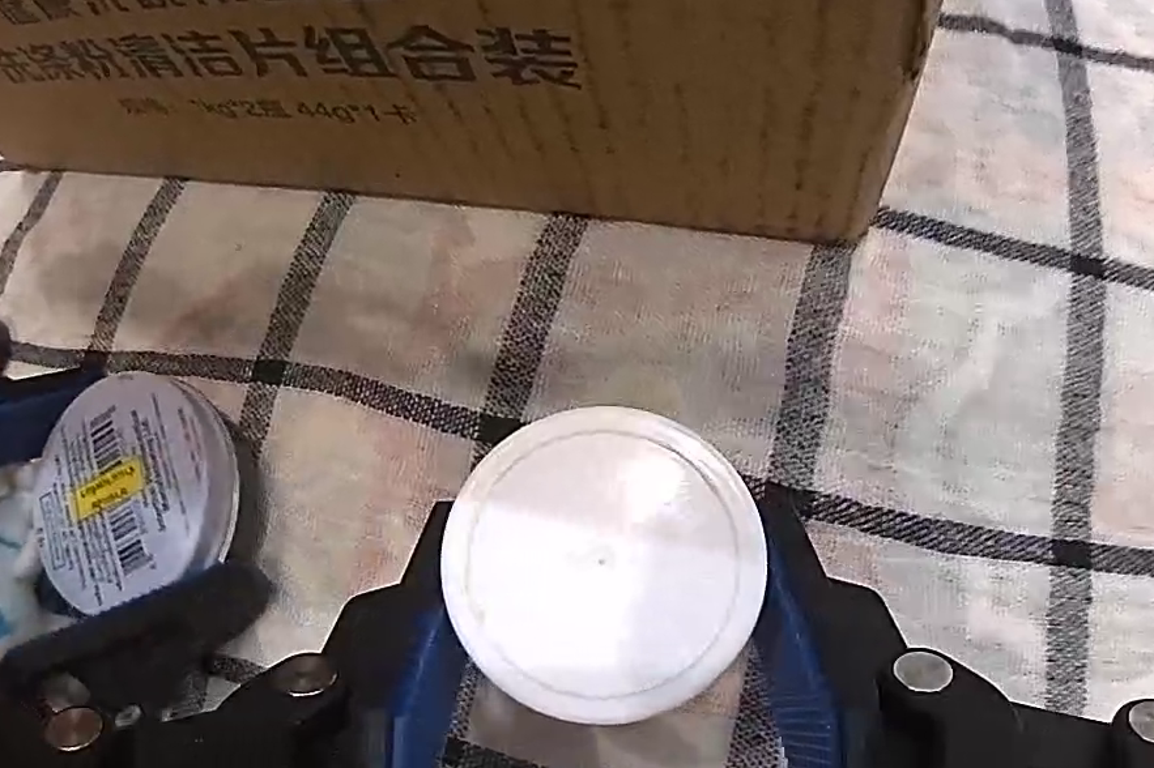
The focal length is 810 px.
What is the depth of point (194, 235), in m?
0.17
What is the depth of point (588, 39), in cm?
10.2
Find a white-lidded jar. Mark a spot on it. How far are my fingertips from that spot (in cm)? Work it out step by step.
Where the fingertips would meet: at (614, 536), depth ≈ 12.9 cm
White-lidded jar: at (603, 566), depth ≈ 9.1 cm
Forward = object depth − fingertip depth = 9.1 − 12.9 = -3.8 cm
Right of the fingertips ≈ -0.2 cm
Down from the fingertips ≈ -0.7 cm
Distance = √(forward² + right² + down²) = √((-3.8)² + (-0.2)² + (-0.7)²) = 3.9 cm
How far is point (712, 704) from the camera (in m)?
0.12
